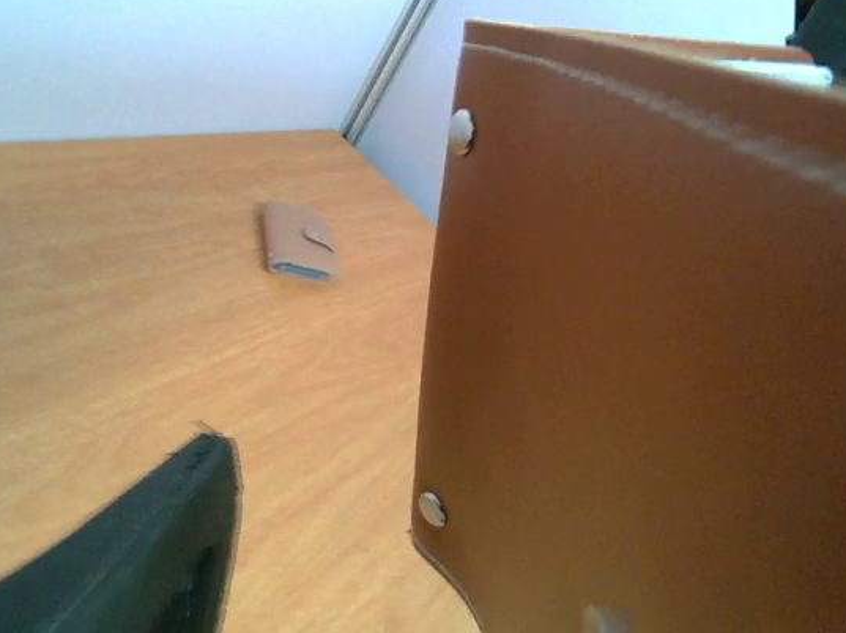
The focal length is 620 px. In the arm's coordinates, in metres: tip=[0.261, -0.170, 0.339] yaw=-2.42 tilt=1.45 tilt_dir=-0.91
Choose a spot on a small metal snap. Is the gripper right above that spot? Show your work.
Small metal snap: pixel (460, 125)
Going straight down, the gripper lands at: (388, 469)
Offset right in the picture ≈ -0.013 m, ignoring height (the point only appears right of the landing spot because of the viewpoint)
Offset up in the picture ≈ 0.023 m
Picture right, in the arm's axes = (cos(yaw), sin(yaw)) = (cos(-2.42), sin(-2.42)) = (-0.751, -0.661)
Picture up, in the arm's axes = (-sin(yaw), cos(yaw)) = (0.661, -0.751)
Move = offset right * picture right + offset up * picture up = -0.013 * (-0.751, -0.661) + 0.023 * (0.661, -0.751) = (0.025, -0.009) m
New position = tip + move = (0.261, -0.170) + (0.025, -0.009) = (0.286, -0.179) m
Length of the move = sqrt(0.025^2 + (-0.009)^2) = 0.027 m
Lined up (within 0.02 m)? 0.027 >= 0.02, so no
